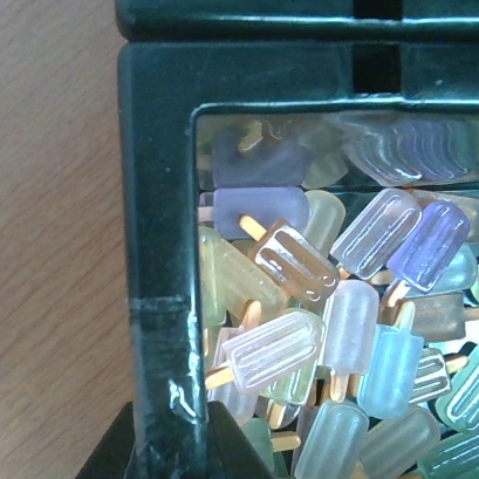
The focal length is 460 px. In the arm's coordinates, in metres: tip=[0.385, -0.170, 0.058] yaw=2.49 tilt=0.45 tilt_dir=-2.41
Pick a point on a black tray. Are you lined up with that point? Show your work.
Black tray: at (154, 192)
Where the gripper would land: (175, 429)
Error right in the image ~ -0.006 m
Error up in the image ~ 0.043 m
Image right, in the arm's axes = (cos(yaw), sin(yaw)) = (cos(2.49), sin(2.49)) = (-0.795, 0.606)
Image up, in the arm's axes = (-sin(yaw), cos(yaw)) = (-0.606, -0.795)
Move = error right * image right + error up * image up = -0.006 * (-0.795, 0.606) + 0.043 * (-0.606, -0.795) = (-0.021, -0.038) m
Target = tip + move = (0.385, -0.170) + (-0.021, -0.038) = (0.364, -0.208) m
Distance to move = sqrt((-0.021)**2 + (-0.038)**2) = 0.043 m
Lined up (within 0.02 m)? 0.043 >= 0.02, so no
